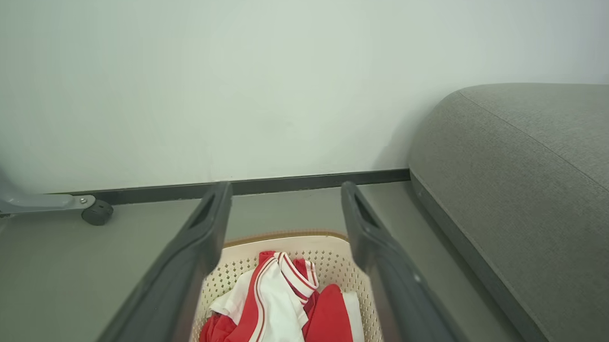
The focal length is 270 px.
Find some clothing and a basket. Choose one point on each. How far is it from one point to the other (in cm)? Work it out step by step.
Clothing: pixel (281, 327), depth: about 39.4 cm
Basket: pixel (319, 246), depth: about 49.1 cm
Difference in the image plane: about 11.6 cm
Depth difference = 49.1 - 39.4 = 9.7 cm
Straight-line distance = sqrt(difference in the image plane^2 + depth difference^2) = sqrt(11.6^2 + 9.7^2) = 15.1 cm
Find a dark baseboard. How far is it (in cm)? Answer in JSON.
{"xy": [186, 192], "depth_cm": 70.6}
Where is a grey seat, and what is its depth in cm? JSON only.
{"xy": [527, 155], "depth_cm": 42.7}
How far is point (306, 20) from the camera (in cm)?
50.9
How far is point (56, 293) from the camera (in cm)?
50.5
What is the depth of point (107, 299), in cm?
50.5
